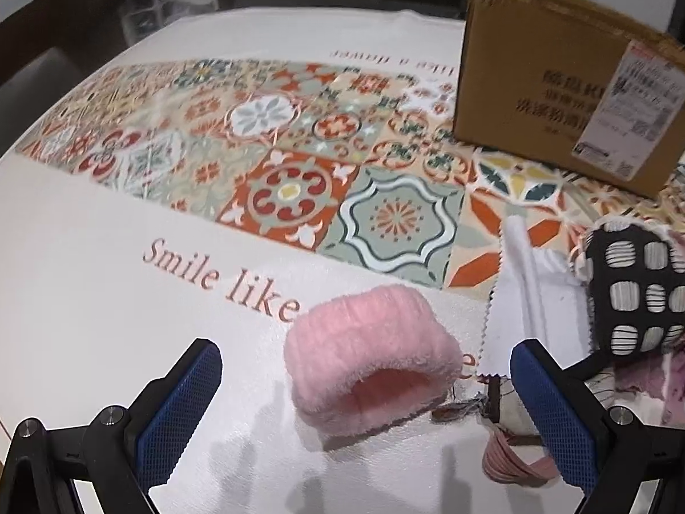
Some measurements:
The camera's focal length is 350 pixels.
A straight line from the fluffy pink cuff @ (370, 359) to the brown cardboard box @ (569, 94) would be 25.8 cm long.
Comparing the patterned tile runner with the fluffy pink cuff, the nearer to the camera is the fluffy pink cuff.
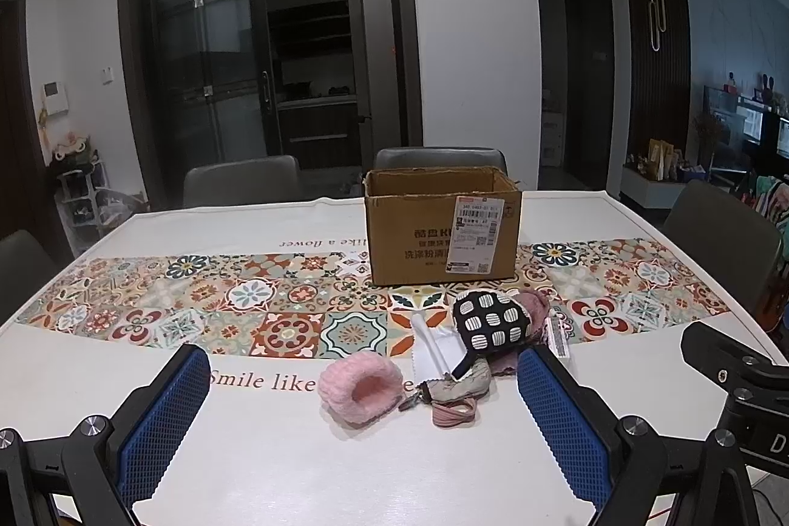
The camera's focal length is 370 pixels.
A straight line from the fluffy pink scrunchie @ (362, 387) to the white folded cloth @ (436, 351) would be 10.6 cm long.
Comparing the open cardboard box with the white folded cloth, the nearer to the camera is the white folded cloth.
